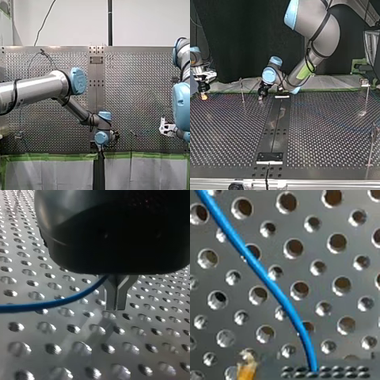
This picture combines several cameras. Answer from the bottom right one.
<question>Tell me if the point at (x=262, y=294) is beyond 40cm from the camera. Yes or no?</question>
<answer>no</answer>
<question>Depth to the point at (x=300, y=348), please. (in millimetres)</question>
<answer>Around 206mm.</answer>
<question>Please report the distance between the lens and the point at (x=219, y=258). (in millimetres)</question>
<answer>197mm, roughly.</answer>
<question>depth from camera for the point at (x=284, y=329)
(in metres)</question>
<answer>That's 0.203m.</answer>
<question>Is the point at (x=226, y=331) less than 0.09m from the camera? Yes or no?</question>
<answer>no</answer>
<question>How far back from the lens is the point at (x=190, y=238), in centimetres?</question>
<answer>It's 19.6cm away.</answer>
